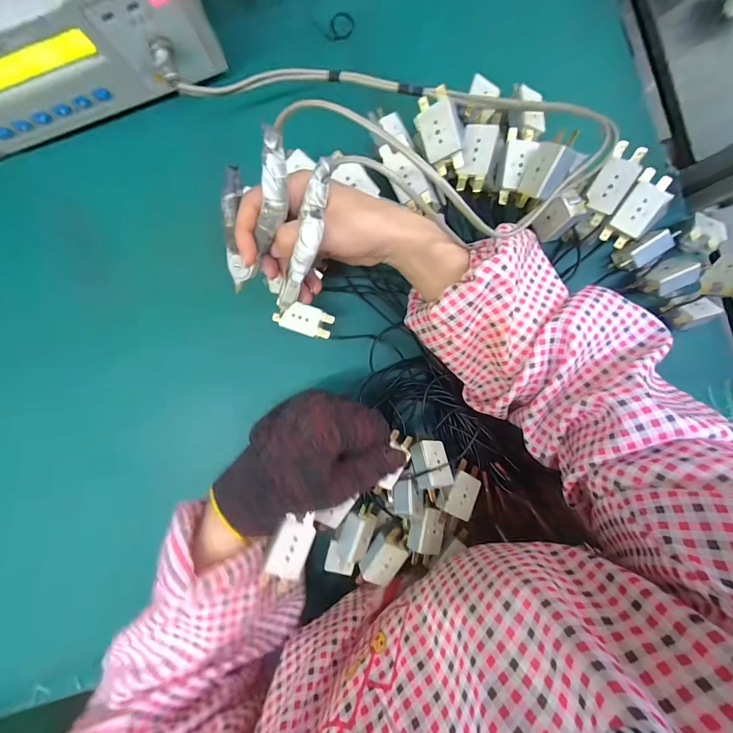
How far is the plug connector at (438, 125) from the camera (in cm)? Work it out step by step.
Opposite edges: (436, 89), (463, 164)
Physical size ≈ 6.5 cm
Size in pixels = sqrt((463 - 436)^2 + (164 - 89)^2) = 80 px
Focal length ≈ 330 px
Distance from the camera = focal length * physical size / size in pixels = 330 * 6.5 / 80 = 26.8 cm
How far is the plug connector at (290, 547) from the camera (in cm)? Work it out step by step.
Opposite edges: (307, 512), (284, 580)
Physical size ≈ 5.6 cm
Size in pixels = sqrt((307 - 284)^2 + (580 - 512)^2) = 72 px
Distance from the camera = focal length * physical size / size in pixels = 330 * 5.6 / 72 = 25.7 cm
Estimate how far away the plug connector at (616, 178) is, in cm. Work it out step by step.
Opposite edges: (642, 147), (592, 225)
Physical size ≈ 7.9 cm
Size in pixels = sqrt((642 - 592)^2 + (225 - 147)^2) = 93 px
Distance from the camera = focal length * physical size / size in pixels = 330 * 7.9 / 93 = 28.0 cm
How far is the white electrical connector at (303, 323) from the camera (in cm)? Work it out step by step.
Opposite edges: (273, 314), (330, 333)
Physical size ≈ 5.9 cm
Size in pixels = sqrt((330 - 273)^2 + (333 - 314)^2) = 60 px
Distance from the camera = focal length * physical size / size in pixels = 330 * 5.9 / 60 = 32.5 cm
